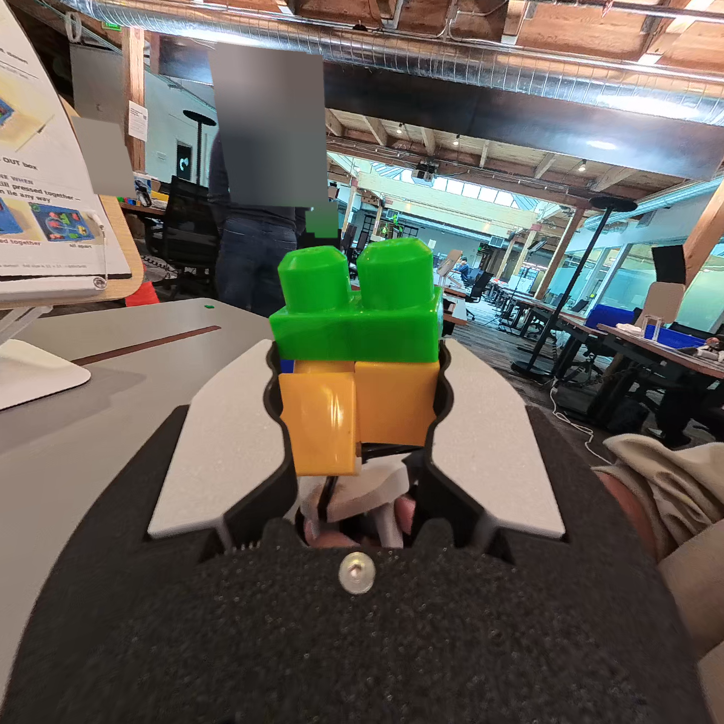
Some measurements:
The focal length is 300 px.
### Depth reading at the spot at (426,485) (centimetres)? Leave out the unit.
7.3

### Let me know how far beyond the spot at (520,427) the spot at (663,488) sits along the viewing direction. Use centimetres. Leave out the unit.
22.4

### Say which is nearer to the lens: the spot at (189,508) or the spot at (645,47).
spot at (189,508)

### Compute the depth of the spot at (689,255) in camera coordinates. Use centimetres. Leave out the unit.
310.9

